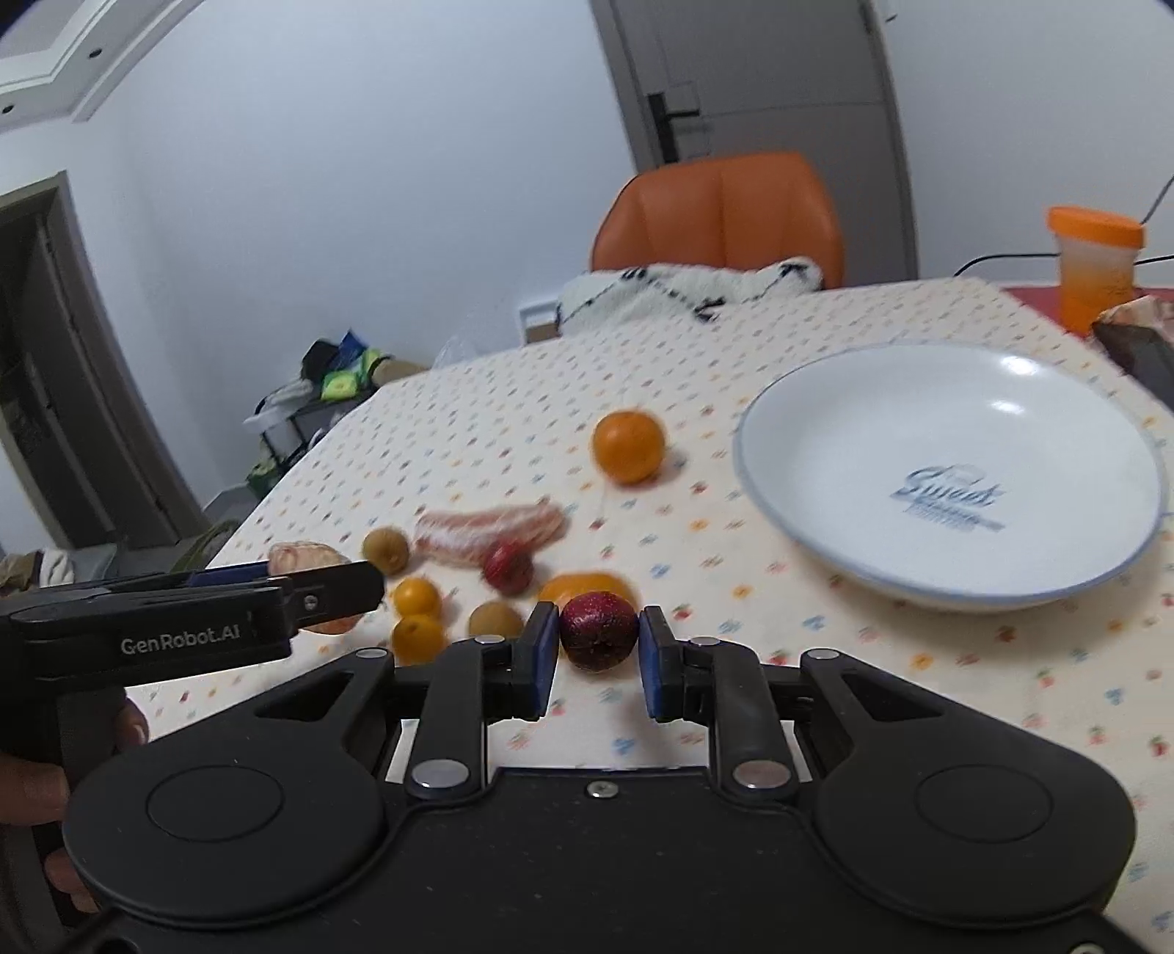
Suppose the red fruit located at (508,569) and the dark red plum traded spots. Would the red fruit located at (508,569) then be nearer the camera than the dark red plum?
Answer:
yes
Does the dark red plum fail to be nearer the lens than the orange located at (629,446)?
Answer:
no
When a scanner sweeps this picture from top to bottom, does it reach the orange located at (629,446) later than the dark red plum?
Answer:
no
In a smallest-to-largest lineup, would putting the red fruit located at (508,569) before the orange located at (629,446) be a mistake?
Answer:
no
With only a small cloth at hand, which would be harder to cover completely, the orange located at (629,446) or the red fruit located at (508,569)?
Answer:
the orange
